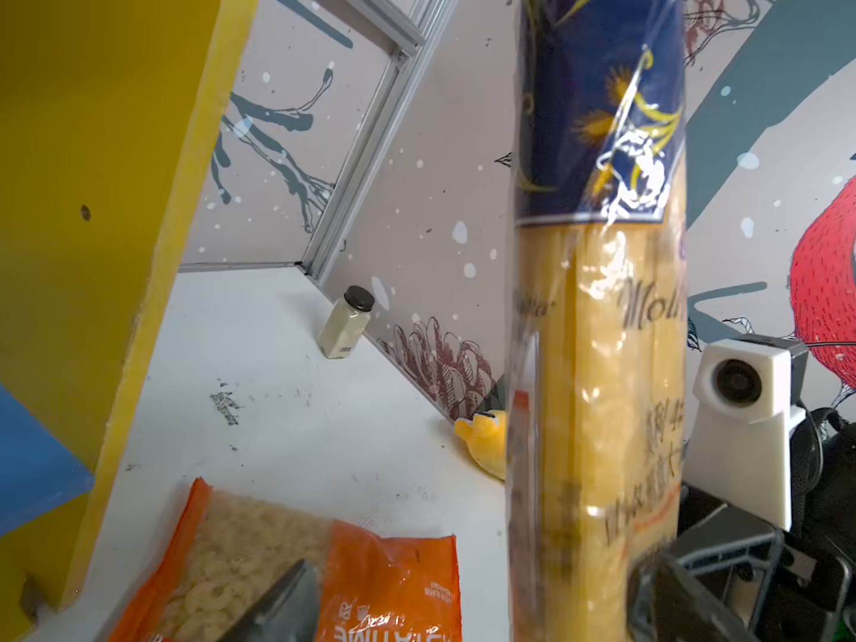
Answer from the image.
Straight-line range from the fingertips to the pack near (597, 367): 0.05 m.
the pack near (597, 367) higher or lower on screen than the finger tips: Higher.
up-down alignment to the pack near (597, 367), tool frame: Up 0.04 m.
